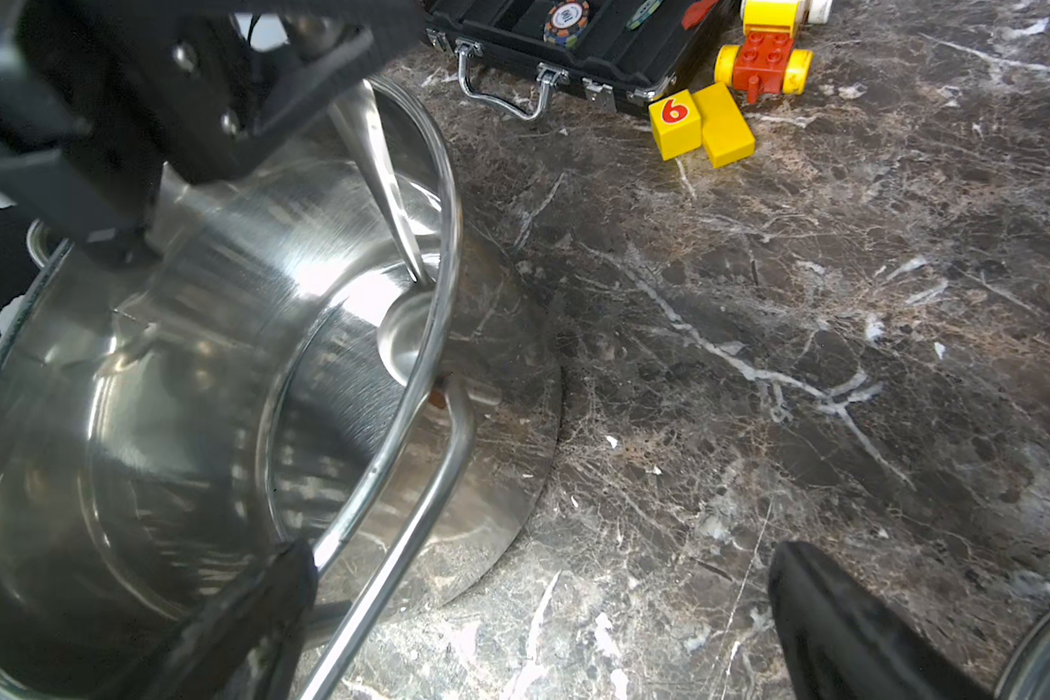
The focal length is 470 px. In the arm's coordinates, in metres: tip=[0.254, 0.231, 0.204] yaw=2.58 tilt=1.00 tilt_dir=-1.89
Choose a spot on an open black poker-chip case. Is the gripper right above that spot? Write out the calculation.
Open black poker-chip case: at (597, 42)
Spot straight below the gripper: (658, 563)
Gap right in the image: about -0.006 m
Gap up in the image: about 0.355 m
Image right, in the arm's axes = (cos(yaw), sin(yaw)) = (cos(2.58), sin(2.58)) = (-0.846, 0.533)
Image up, in the arm's axes = (-sin(yaw), cos(yaw)) = (-0.533, -0.846)
Move = gap right * image right + gap up * image up = -0.006 * (-0.846, 0.533) + 0.355 * (-0.533, -0.846) = (-0.184, -0.304) m
Target = tip + move = (0.254, 0.231) + (-0.184, -0.304) = (0.070, -0.073) m
Distance to move = sqrt((-0.184)^2 + (-0.304)^2) = 0.355 m
Lined up (within 0.02 m)? 0.355 >= 0.02, so no
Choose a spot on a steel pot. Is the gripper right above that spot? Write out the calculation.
Steel pot: at (124, 404)
Spot straight below the gripper: (658, 563)
Gap right in the image: about -0.287 m
Gap up in the image: about 0.073 m
Image right, in the arm's axes = (cos(yaw), sin(yaw)) = (cos(2.58), sin(2.58)) = (-0.846, 0.533)
Image up, in the arm's axes = (-sin(yaw), cos(yaw)) = (-0.533, -0.846)
Move = gap right * image right + gap up * image up = -0.287 * (-0.846, 0.533) + 0.073 * (-0.533, -0.846) = (0.204, -0.215) m
Target = tip + move = (0.254, 0.231) + (0.204, -0.215) = (0.458, 0.016) m
Distance to move = sqrt(0.204^2 + (-0.215)^2) = 0.296 m
Lined up (within 0.02 m)? 0.296 >= 0.02, so no
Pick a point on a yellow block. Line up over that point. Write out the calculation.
Yellow block: at (692, 122)
Spot straight below the gripper: (658, 563)
Gap right in the image: about 0.055 m
Gap up in the image: about 0.254 m
Image right, in the arm's axes = (cos(yaw), sin(yaw)) = (cos(2.58), sin(2.58)) = (-0.846, 0.533)
Image up, in the arm's axes = (-sin(yaw), cos(yaw)) = (-0.533, -0.846)
Move = gap right * image right + gap up * image up = 0.055 * (-0.846, 0.533) + 0.254 * (-0.533, -0.846) = (-0.182, -0.186) m
Target = tip + move = (0.254, 0.231) + (-0.182, -0.186) = (0.072, 0.045) m
Distance to move = sqrt((-0.182)^2 + (-0.186)^2) = 0.260 m
Already lined up (within 0.02 m)? 0.260 >= 0.02, so no
